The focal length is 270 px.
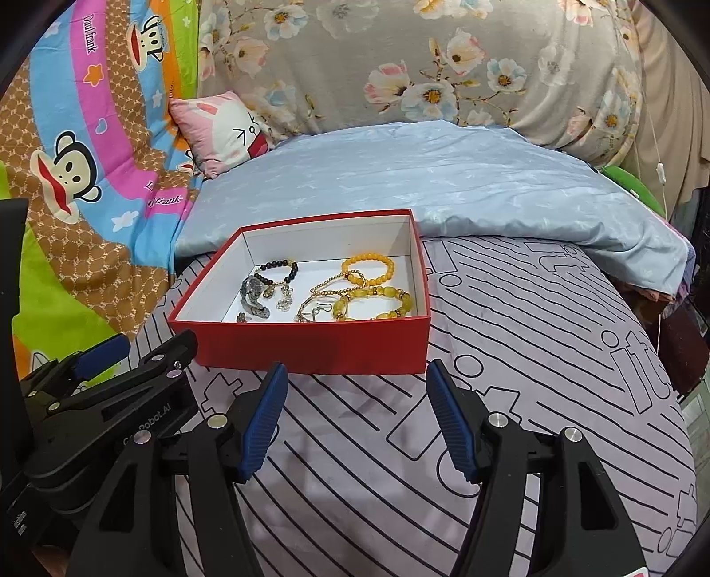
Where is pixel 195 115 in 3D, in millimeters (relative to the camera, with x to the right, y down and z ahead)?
(-531, -607, 641)

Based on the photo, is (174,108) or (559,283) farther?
(174,108)

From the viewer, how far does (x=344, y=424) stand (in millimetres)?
193

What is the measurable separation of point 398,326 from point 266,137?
110.4 cm

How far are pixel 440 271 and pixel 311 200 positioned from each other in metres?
0.260

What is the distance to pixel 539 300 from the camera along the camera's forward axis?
0.258 meters

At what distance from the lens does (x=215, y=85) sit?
0.742 m

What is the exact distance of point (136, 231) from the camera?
1.299 ft

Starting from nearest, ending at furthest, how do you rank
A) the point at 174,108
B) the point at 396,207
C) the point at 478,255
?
the point at 478,255
the point at 396,207
the point at 174,108

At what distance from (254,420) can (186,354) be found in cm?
8.4

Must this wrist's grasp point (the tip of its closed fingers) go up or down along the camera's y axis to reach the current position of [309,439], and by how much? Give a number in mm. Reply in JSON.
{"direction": "down", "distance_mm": 69}

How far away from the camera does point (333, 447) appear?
0.179 metres

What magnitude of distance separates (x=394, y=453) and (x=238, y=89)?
1.270 meters

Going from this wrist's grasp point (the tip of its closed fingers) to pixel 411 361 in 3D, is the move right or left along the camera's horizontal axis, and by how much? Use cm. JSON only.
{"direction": "right", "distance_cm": 4.1}

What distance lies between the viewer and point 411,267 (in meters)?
0.331

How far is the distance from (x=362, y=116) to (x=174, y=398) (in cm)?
113.6

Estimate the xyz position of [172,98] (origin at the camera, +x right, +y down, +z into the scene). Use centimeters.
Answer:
(-61.0, -66.3, 56.9)

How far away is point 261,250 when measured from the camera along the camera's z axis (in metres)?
0.363

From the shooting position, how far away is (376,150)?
0.717m

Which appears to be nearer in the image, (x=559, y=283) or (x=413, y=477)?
(x=413, y=477)

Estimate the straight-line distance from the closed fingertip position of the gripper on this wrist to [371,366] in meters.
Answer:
0.088

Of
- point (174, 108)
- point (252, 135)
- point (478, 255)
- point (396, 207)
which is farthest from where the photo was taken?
point (252, 135)

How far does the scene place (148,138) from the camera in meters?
0.492

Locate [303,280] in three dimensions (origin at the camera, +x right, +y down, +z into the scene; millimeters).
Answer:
(-65, -22, 335)

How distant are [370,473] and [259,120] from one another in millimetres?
1190

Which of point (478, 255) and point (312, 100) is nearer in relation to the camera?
point (478, 255)

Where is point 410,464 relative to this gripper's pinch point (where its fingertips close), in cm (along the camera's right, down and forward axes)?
(3.6, 7.7, 3.4)
